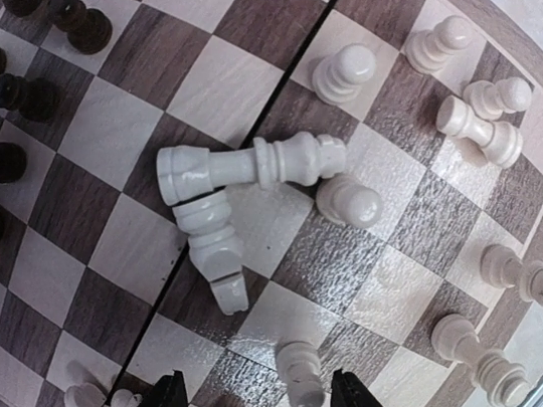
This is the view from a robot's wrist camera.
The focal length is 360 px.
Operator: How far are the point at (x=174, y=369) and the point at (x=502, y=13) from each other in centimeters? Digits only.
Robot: 19.6
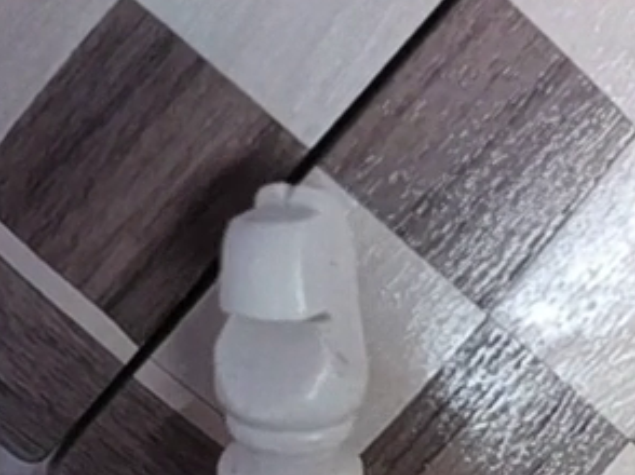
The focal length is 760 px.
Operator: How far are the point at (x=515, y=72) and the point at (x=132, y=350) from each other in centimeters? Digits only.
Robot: 5.7
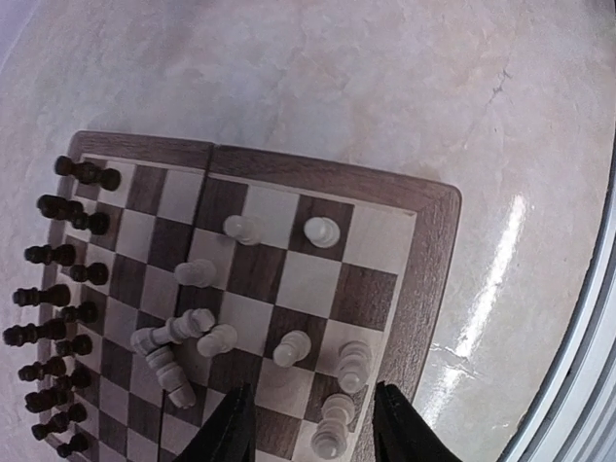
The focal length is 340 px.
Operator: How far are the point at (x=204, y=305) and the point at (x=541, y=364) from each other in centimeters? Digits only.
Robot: 21.1
